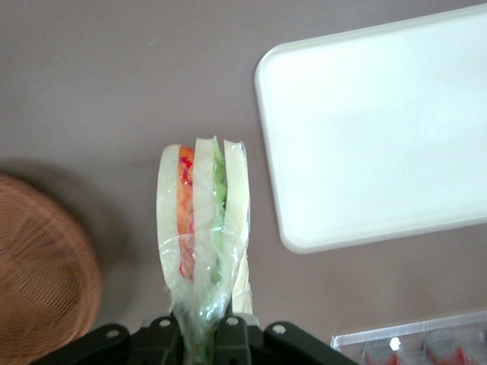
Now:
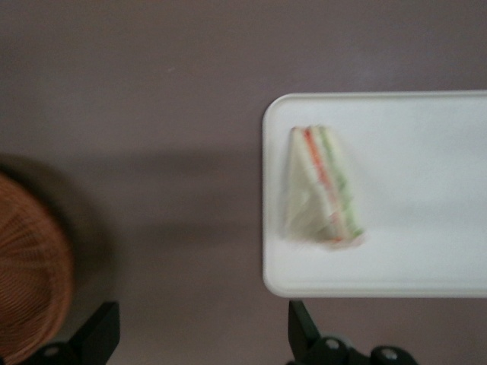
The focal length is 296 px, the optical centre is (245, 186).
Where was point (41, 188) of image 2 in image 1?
[47, 187]
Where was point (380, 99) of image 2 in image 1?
[370, 36]
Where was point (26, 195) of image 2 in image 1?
[34, 194]
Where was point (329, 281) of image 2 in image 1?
[345, 229]
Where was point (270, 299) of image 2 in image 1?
[291, 256]
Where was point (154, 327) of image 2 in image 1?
hidden
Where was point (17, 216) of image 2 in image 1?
[31, 218]
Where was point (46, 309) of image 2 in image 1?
[79, 301]
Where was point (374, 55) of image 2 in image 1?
out of view
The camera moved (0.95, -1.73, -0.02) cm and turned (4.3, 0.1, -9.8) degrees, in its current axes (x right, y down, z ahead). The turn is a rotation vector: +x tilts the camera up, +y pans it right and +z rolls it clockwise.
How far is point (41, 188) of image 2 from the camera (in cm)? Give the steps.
In image 1: (47, 187)
Lens distortion: small
Corrected for the turn = (47, 187) rotated by (-4.3, -0.1, 9.8) degrees = (47, 175)
Shift in y = 175 - 188 = -13 px
Pixels from centre = 175 - 186 = -11 px
Depth = (focal length * move down - pixels from centre * move ahead) / shift = (296 * (-1.73) - (-11) * (-0.02)) / (-13) = (-512.08 - 0.22) / (-13) = -512.3 / (-13) = 39.4 cm
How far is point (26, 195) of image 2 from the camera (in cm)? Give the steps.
In image 1: (34, 194)
Lens distortion: small
Corrected for the turn = (34, 194) rotated by (-4.3, -0.1, 9.8) degrees = (33, 180)
Shift in y = 180 - 195 = -15 px
Pixels from centre = 180 - 186 = -6 px
Depth = (focal length * move down - pixels from centre * move ahead) / shift = (296 * (-1.73) - (-6) * (-0.02)) / (-15) = (-512.08 - 0.12) / (-15) = -512.2 / (-15) = 34.1 cm
